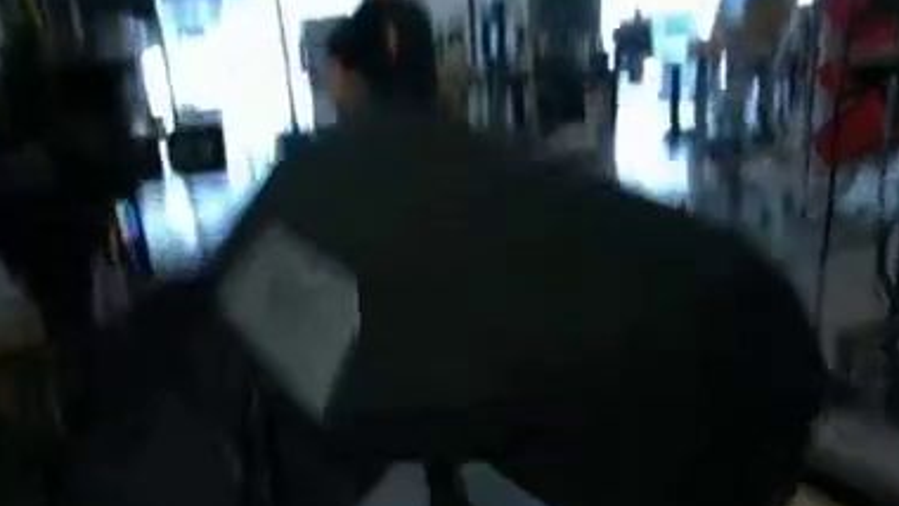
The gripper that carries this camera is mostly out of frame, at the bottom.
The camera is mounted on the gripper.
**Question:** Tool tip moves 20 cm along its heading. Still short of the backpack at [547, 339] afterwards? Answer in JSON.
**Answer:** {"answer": false}

